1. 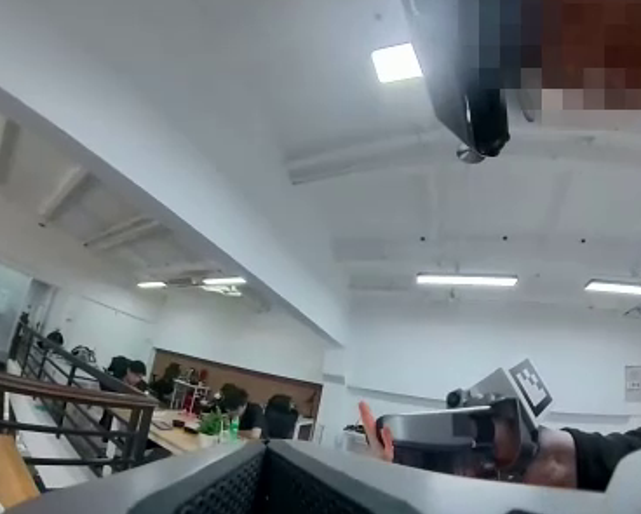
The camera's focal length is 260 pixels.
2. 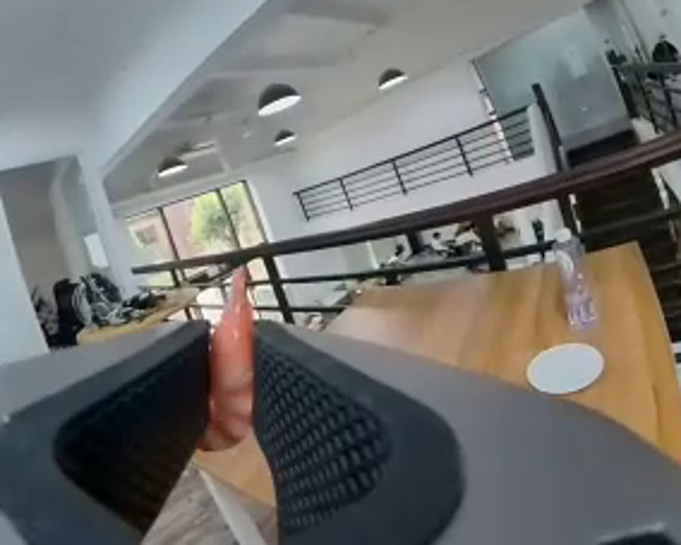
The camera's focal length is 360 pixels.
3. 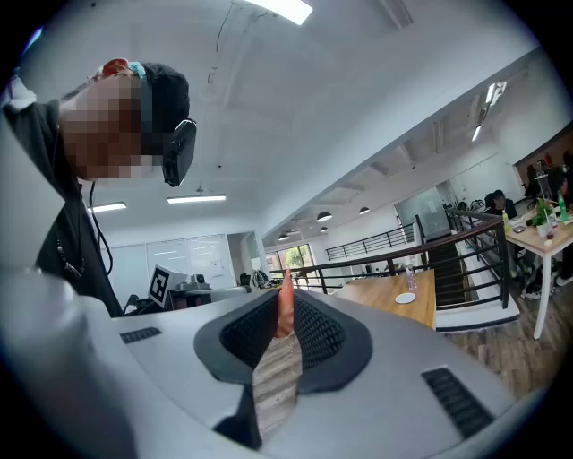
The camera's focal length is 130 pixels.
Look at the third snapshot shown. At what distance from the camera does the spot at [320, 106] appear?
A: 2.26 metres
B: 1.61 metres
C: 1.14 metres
B: 1.61 metres
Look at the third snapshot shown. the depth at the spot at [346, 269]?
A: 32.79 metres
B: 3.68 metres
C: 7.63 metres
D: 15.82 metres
C: 7.63 metres
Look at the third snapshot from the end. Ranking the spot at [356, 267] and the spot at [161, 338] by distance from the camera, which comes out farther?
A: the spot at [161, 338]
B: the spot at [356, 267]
A: the spot at [161, 338]
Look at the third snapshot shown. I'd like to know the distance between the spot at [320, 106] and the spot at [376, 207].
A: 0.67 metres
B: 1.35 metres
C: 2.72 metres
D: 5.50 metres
D: 5.50 metres
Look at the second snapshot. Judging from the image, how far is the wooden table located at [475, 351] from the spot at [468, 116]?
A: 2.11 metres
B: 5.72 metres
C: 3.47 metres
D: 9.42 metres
B: 5.72 metres
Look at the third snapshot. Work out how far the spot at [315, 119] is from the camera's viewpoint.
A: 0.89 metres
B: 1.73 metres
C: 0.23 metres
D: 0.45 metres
B: 1.73 metres
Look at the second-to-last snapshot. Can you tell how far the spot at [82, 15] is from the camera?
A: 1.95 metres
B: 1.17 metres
A: 1.95 metres
